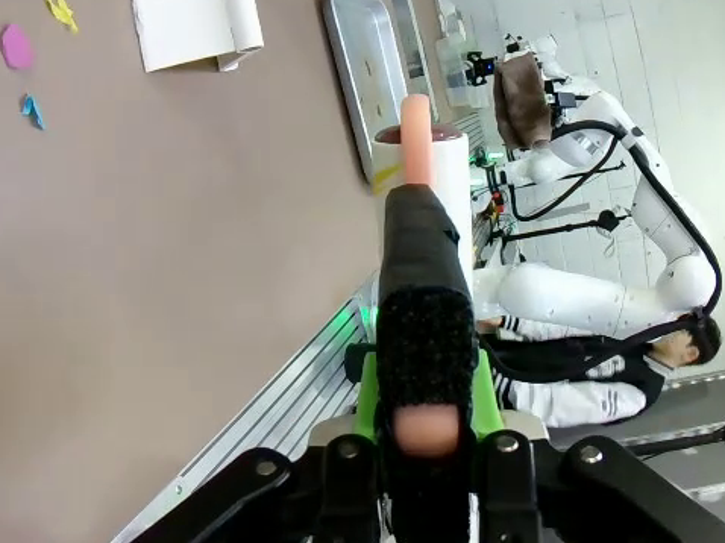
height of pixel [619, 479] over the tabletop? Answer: About 34.3 cm.
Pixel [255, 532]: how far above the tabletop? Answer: About 28.0 cm.
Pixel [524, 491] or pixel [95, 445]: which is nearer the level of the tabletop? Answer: Pixel [95, 445].
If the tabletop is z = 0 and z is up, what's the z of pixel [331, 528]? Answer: About 29.7 cm.
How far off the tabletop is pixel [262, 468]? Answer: About 28.1 cm.
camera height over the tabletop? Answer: About 34.1 cm.
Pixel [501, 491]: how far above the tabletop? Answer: About 32.3 cm.
